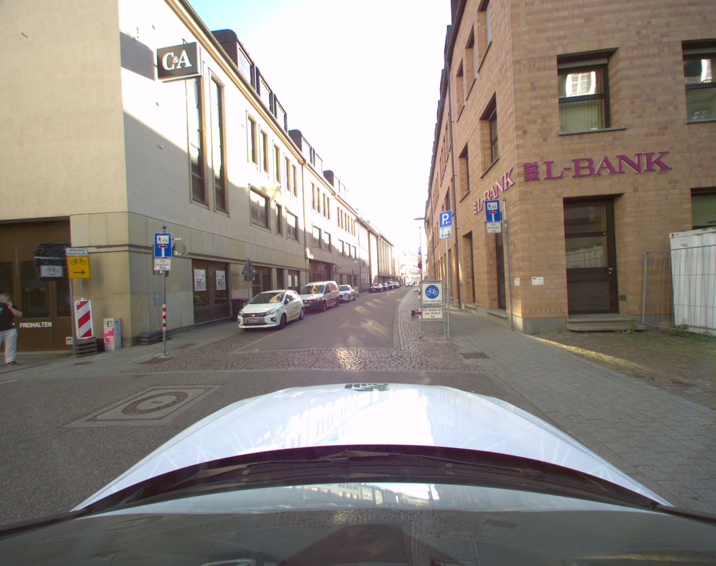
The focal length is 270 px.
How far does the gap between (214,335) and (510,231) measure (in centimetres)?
1016

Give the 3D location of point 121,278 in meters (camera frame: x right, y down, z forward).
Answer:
(-7.20, -0.08, 8.00)

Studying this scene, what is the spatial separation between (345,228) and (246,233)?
2312 cm

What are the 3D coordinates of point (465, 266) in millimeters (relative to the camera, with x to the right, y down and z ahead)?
(4903, -715, 12829)

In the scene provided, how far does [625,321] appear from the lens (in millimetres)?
6927

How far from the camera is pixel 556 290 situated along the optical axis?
7.16 m

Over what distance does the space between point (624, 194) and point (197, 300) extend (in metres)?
14.4

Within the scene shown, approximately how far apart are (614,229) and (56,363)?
1501cm

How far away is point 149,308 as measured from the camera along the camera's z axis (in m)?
8.56

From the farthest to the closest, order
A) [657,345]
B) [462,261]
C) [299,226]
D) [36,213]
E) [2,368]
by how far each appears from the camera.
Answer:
1. [299,226]
2. [462,261]
3. [36,213]
4. [2,368]
5. [657,345]

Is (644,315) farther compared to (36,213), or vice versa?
(36,213)

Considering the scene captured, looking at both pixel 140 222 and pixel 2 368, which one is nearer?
pixel 2 368

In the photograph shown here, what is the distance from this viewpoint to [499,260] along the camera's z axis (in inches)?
376

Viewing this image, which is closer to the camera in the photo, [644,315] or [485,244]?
[644,315]

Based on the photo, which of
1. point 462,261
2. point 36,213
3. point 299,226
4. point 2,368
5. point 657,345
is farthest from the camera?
point 299,226

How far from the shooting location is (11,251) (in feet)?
28.7

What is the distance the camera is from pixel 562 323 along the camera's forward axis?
23.4ft

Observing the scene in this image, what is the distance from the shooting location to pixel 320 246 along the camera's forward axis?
2689 cm

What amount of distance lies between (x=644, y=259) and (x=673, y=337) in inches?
78.8

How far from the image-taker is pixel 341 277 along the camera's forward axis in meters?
33.3

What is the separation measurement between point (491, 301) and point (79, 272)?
42.6 feet

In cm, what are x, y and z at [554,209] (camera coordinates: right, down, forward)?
(512, -189, 714)

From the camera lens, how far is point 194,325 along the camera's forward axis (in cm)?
1036
